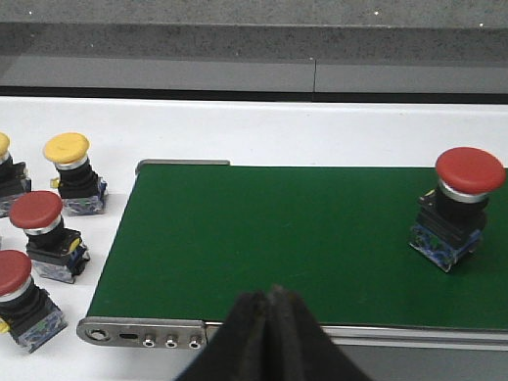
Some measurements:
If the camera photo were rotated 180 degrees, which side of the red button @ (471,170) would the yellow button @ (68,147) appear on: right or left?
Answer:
Right.
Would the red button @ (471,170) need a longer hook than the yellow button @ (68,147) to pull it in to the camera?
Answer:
No.
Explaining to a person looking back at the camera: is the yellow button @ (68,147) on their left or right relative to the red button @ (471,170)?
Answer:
Right.
